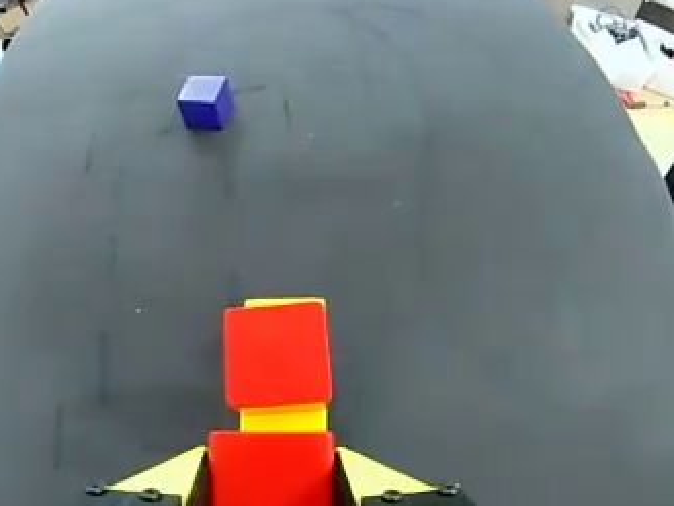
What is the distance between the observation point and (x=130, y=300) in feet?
0.821

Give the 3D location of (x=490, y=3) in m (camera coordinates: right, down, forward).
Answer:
(0.188, -0.289, 0.419)

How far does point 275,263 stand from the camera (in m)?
0.266

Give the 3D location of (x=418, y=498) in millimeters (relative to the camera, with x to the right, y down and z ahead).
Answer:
(19, 51, 79)

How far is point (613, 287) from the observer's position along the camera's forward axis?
26.9 centimetres

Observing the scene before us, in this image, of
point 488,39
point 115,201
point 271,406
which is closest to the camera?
point 271,406

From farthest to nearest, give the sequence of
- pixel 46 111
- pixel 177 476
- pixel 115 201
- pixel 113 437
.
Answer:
1. pixel 46 111
2. pixel 115 201
3. pixel 113 437
4. pixel 177 476

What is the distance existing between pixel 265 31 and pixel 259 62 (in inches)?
1.96

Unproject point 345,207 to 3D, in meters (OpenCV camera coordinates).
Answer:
(0.006, -0.030, 0.286)

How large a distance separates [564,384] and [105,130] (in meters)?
0.392

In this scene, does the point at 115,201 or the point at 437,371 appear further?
the point at 115,201

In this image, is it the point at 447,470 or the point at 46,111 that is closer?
the point at 447,470

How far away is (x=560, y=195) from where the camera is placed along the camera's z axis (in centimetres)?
30.1

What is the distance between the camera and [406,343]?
247 mm

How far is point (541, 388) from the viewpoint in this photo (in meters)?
0.236

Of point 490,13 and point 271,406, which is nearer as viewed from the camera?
point 271,406

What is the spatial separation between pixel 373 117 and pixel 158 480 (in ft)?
0.968

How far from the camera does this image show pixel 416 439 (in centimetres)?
22.2

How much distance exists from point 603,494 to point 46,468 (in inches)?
13.97

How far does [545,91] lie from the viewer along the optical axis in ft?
1.159

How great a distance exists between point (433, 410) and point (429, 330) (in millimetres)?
47

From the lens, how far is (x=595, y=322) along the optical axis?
0.842 ft

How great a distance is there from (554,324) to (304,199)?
0.186 meters
